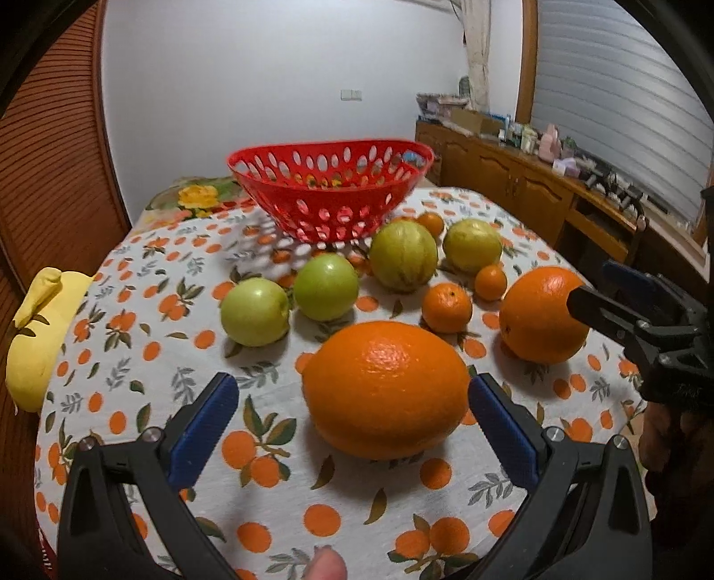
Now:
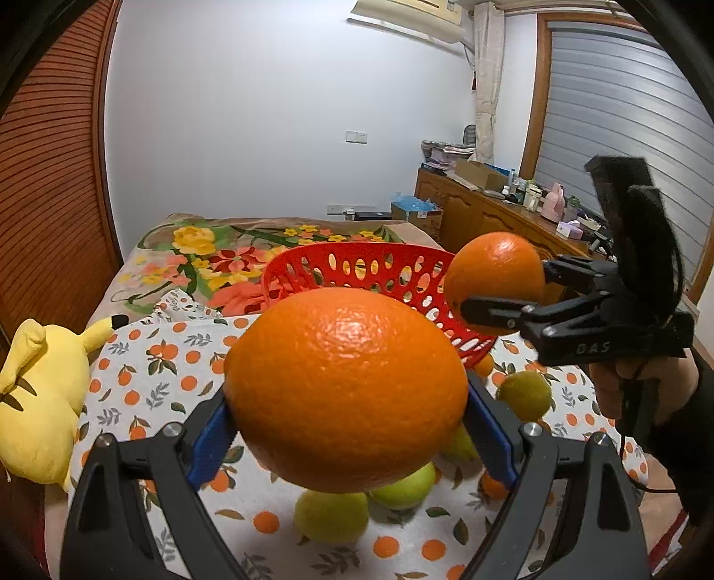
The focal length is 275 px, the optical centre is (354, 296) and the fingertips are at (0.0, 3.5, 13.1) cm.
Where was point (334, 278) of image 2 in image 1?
[299, 170]
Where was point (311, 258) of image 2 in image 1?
[277, 154]
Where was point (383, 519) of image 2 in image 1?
[312, 338]
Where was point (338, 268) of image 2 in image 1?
[302, 163]
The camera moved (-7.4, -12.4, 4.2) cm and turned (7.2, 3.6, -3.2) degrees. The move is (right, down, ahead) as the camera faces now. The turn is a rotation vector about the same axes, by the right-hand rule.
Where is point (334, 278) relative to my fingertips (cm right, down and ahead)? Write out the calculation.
Match in image 1: (299, 170)
Lens distortion: too large to triangulate
Depth ≈ 35.7 cm
Right of the camera = (x - centre x) · depth / focal length = (334 - 354) · 35.7 / 275 = -2.6 cm
Down from the camera = (y - centre y) · depth / focal length = (278 - 296) · 35.7 / 275 = -2.3 cm
From the fingertips = (right, down, depth) - fingertips = (-2.6, -2.3, 35.7) - (0.0, 3.5, 13.1) = (-2.6, -5.8, 22.6) cm
Between the fingers? no
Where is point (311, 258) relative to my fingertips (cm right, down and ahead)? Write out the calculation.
Match in image 1: (277, 154)
Lens distortion: too large to triangulate
Depth ≈ 33.3 cm
Right of the camera = (x - centre x) · depth / focal length = (311 - 354) · 33.3 / 275 = -5.2 cm
Down from the camera = (y - centre y) · depth / focal length = (258 - 296) · 33.3 / 275 = -4.6 cm
From the fingertips = (right, down, depth) - fingertips = (-5.2, -4.6, 33.3) - (0.0, 3.5, 13.1) = (-5.2, -8.1, 20.2) cm
Between the fingers? no
